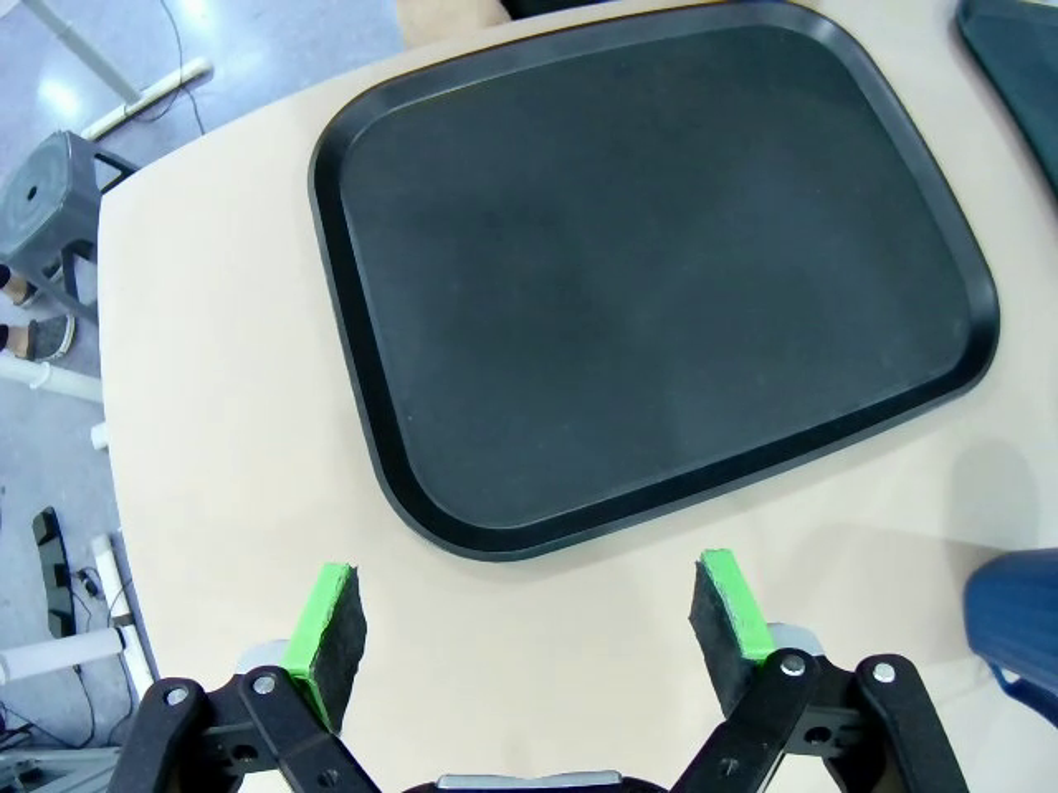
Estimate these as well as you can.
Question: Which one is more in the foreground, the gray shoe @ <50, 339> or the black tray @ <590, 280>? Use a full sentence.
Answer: Looking at the gray shoe @ <50, 339> and the black tray @ <590, 280>, what sits nearer the lens is the black tray.

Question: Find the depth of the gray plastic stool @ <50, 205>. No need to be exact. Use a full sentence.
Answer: The range from the camera to the gray plastic stool @ <50, 205> is 89 cm.

